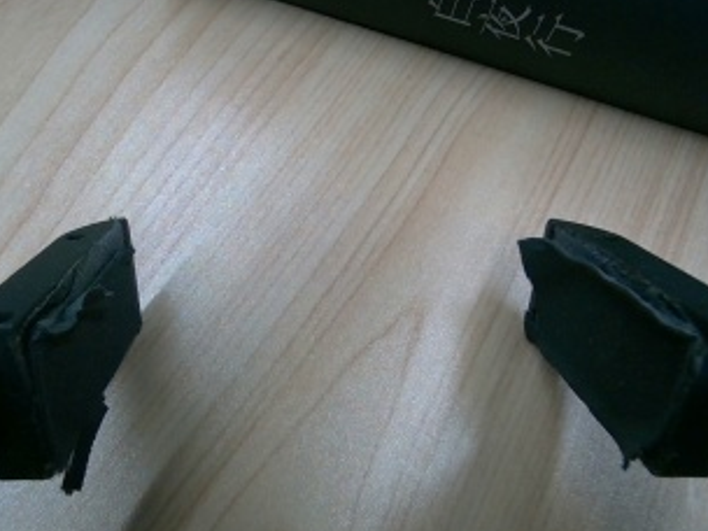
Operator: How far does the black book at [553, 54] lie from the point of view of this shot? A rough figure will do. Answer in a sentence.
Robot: I'd estimate 5 in.
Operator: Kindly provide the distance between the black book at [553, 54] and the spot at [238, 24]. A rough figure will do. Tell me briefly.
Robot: Just about 3 in.
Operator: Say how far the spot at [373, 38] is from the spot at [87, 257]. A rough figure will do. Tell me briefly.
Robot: About 4 in, straight-line.
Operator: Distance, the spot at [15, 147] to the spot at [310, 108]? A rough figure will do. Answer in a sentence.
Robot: That's roughly 3 in.
